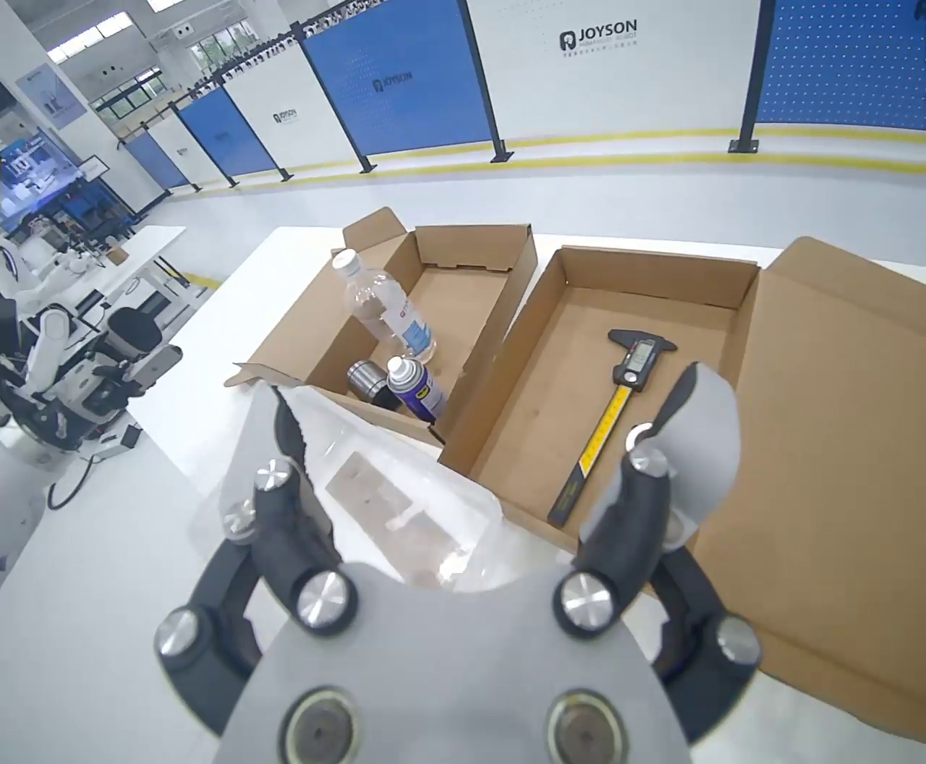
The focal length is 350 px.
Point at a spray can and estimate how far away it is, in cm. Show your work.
Pixel: (413, 383)
Edges: (401, 400), (430, 373)
Apparent span = √((430 - 401)² + (400 - 373)²) = 40 px
Physical span ≈ 4.1 cm
Depth = focal length × physical span / apparent span = 350 × 4.1 / 40 = 35.9 cm
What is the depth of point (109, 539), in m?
1.634
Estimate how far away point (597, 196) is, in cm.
181.5
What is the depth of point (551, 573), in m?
0.061
